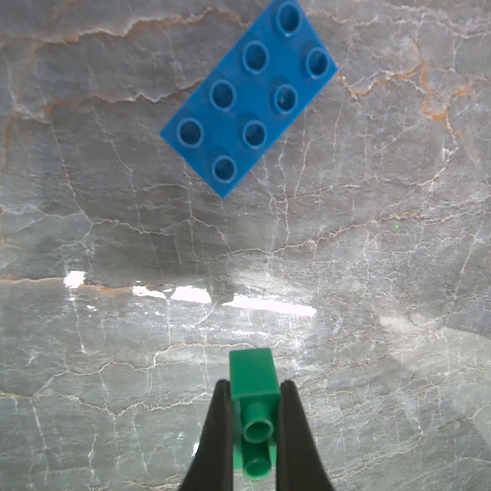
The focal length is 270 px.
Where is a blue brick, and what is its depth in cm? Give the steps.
Pixel: (251, 97)
Edge pixels: (190, 165), (312, 27)
Size in pixels = √((312 - 190)² + (165 - 27)²) = 184 px
True size ≈ 6.2 cm
Distance = focal length × true size / size in pixels = 270 × 6.2 / 184 = 9.1 cm
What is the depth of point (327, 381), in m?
0.173
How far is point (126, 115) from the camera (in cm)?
10.6
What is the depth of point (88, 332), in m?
0.126
